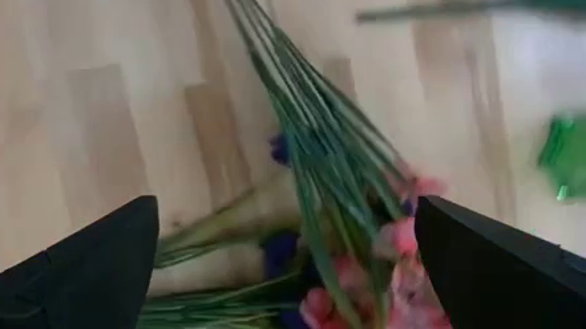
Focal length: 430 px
Along the viewing direction, how far away is the tangled stems at (x=300, y=162)? Around 24.9 cm
Between the surface at (x=577, y=157) and the surface at (x=15, y=124), what's the distance? Around 33.6 cm
From the camera, how far is the surface at (x=485, y=238)? Around 8.5 cm
What's the distance to the surface at (x=528, y=227) from the camera position? Around 30.9 cm
For this image, is the camera closer to the surface at (x=130, y=162) or not, when compared with the surface at (x=577, y=157)? Yes
Work out how far the surface at (x=468, y=325) is from the camera's viewpoint. Around 9.2 cm
Estimate the distance from the camera to the surface at (x=15, y=124). Around 21.0 cm
